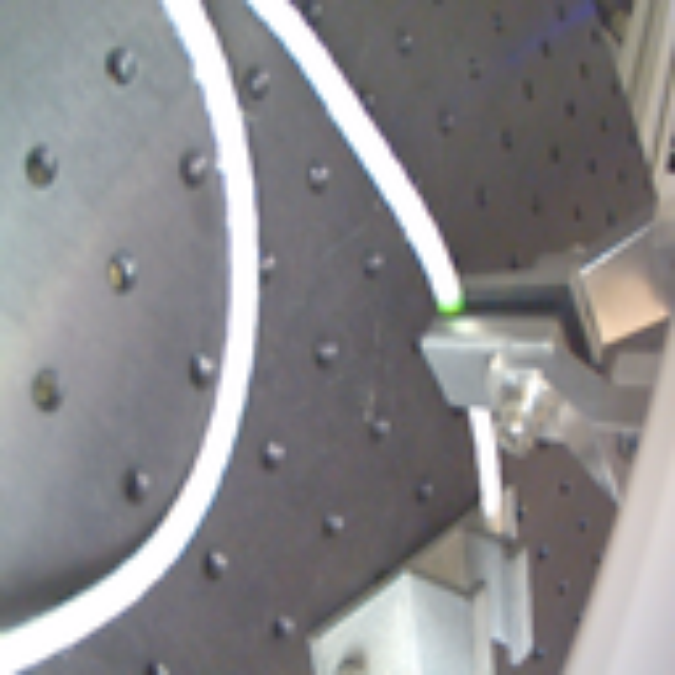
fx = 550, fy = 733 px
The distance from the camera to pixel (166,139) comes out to 0.113 m.
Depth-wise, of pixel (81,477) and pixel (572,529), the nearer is pixel (81,477).
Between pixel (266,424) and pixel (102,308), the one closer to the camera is pixel (102,308).
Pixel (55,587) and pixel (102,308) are 0.044 m apart.
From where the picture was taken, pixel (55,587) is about 0.098 m away.
